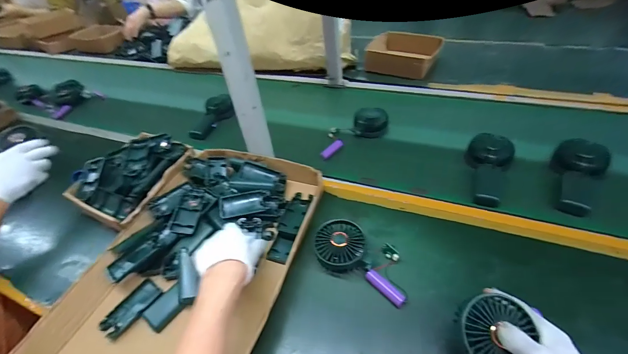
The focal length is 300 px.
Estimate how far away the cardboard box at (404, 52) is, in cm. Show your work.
Opposite edges: (365, 49), (436, 59)
True span ≈ 23.9 cm
Apparent span = √((436 - 365)² + (59 - 49)²) = 72 px
Distance = focal length × true span / apparent span = 300 × 23.9 / 72 = 99.6 cm
